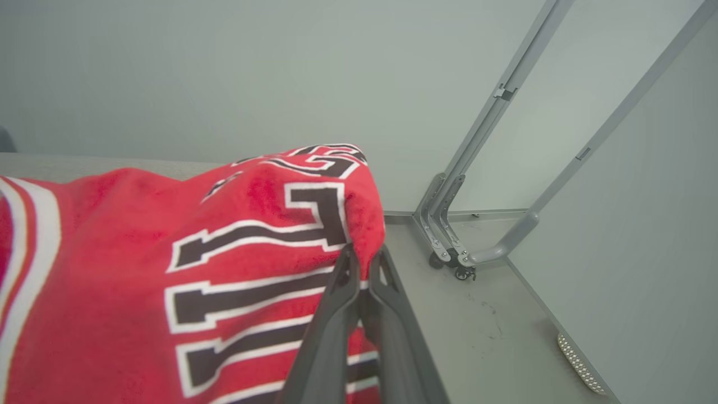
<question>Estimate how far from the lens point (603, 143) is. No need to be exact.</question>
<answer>598 mm</answer>
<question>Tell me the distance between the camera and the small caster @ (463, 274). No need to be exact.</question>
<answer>788 mm</answer>
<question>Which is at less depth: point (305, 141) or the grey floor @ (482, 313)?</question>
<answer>point (305, 141)</answer>
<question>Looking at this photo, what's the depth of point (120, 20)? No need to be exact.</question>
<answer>400 mm</answer>
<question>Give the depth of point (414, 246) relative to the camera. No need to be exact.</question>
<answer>848 mm</answer>
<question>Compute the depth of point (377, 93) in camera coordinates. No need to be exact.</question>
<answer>607 mm</answer>
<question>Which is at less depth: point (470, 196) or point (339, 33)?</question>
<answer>point (339, 33)</answer>
